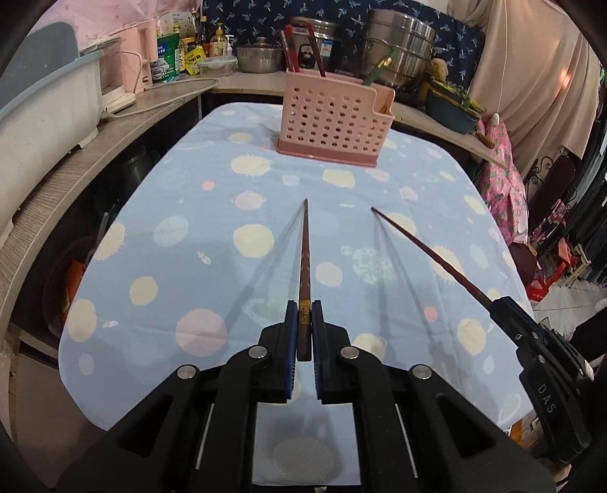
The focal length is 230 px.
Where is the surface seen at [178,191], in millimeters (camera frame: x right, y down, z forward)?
(-174, -76, 284)

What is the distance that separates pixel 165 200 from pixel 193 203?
4.5 centimetres

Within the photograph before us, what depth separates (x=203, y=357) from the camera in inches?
6.79

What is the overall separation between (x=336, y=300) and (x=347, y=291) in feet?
0.055

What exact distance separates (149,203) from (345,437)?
1.153ft

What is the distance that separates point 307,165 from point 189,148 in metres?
0.212

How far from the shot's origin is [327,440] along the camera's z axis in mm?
144

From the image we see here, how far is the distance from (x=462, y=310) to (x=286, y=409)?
0.783 ft

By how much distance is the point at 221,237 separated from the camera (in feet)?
0.824

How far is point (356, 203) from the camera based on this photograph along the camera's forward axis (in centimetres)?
32.2

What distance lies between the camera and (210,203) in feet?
0.917

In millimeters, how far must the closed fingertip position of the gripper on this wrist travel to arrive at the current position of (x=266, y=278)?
107

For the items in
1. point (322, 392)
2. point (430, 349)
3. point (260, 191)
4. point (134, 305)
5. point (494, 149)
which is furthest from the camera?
point (494, 149)

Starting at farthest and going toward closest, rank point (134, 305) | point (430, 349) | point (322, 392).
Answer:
1. point (430, 349)
2. point (134, 305)
3. point (322, 392)

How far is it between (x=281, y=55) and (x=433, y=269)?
0.931 meters

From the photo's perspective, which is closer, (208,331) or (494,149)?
(208,331)

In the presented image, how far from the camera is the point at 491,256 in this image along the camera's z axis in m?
0.315

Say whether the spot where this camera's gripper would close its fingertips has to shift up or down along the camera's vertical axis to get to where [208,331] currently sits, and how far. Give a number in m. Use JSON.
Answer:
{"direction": "down", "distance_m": 0.042}

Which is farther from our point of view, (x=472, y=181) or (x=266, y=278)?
(x=472, y=181)

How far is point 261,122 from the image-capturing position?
17.54 inches

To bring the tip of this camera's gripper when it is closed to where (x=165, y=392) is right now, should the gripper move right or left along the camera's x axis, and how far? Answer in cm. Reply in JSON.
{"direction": "left", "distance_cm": 3.9}

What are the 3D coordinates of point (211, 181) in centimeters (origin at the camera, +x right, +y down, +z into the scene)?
(-13.1, -9.1, 30.4)

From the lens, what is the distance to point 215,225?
0.260 meters

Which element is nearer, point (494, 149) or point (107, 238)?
point (107, 238)

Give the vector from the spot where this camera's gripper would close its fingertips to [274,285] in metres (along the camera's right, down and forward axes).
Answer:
(-0.029, 0.004, 0.097)

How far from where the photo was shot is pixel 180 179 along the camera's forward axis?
0.980ft

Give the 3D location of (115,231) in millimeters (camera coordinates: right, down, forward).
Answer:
(-244, -18, 229)
